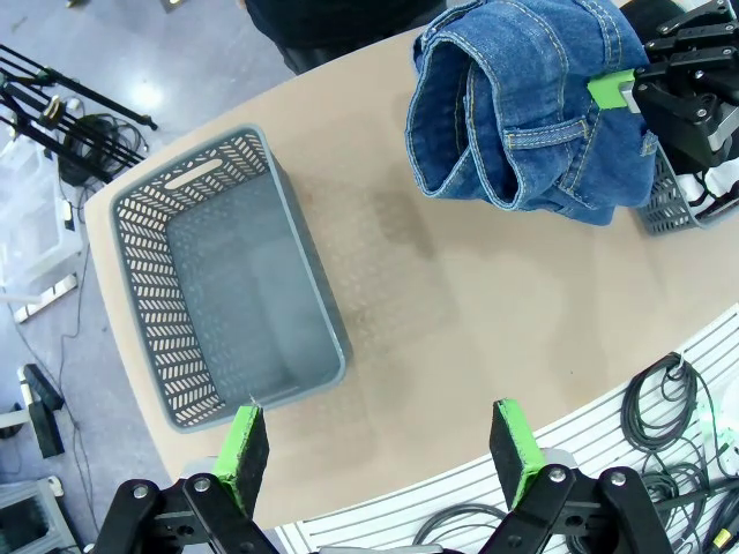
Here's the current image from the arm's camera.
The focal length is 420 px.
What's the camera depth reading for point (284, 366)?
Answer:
approximately 534 millimetres
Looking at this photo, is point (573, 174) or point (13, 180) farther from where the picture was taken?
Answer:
point (13, 180)
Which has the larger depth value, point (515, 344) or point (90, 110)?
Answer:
point (90, 110)
